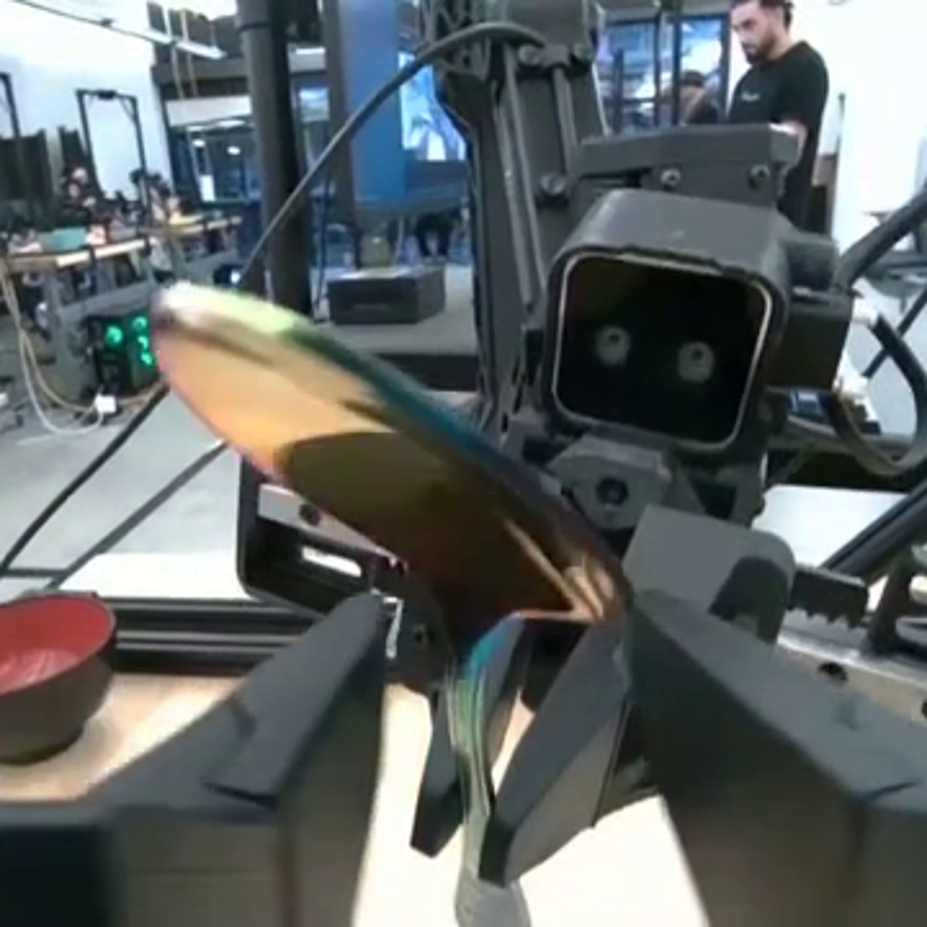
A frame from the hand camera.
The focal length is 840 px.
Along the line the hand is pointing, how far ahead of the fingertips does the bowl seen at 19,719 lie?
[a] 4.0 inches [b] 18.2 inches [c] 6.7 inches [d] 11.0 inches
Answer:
d
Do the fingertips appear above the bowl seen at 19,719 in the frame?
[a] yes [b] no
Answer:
a
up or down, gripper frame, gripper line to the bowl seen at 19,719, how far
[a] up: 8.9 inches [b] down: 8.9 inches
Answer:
b
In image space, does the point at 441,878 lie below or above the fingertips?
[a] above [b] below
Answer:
b
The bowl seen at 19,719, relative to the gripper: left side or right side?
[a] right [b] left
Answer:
b
